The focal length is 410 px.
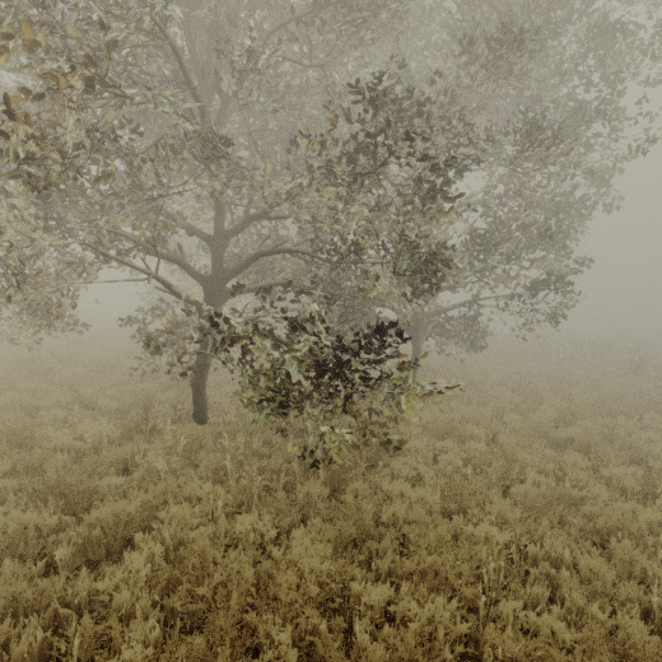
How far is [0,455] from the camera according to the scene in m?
5.88

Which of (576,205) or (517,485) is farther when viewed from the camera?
(576,205)

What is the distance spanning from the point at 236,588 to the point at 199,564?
457 millimetres

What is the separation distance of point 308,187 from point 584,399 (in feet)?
45.3

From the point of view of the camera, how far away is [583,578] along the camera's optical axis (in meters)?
4.37

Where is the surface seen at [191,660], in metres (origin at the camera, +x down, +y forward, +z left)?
(2.65, 3.13, 1.13)

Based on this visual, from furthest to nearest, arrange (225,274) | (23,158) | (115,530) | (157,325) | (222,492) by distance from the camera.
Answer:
(157,325)
(225,274)
(222,492)
(115,530)
(23,158)

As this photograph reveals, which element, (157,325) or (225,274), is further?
(157,325)

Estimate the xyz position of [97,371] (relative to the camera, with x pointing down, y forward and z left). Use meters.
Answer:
(1.30, 12.68, 7.45)

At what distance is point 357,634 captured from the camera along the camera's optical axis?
11.6ft

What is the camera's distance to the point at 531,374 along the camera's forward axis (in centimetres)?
1758

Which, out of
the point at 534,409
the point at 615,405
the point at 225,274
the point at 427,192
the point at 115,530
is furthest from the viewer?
the point at 615,405

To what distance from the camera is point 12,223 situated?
217 inches

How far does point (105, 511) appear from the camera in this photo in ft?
15.1

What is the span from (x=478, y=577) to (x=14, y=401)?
9.51 m

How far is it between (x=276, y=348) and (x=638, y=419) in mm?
12841

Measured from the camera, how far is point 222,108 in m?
7.99

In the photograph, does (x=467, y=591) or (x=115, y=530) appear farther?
(x=115, y=530)

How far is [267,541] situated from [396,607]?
190 centimetres

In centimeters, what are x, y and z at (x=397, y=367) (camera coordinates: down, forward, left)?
(52, 570, -92)

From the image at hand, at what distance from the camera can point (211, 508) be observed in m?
5.48

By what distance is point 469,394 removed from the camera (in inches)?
516

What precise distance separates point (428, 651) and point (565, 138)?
38.4ft
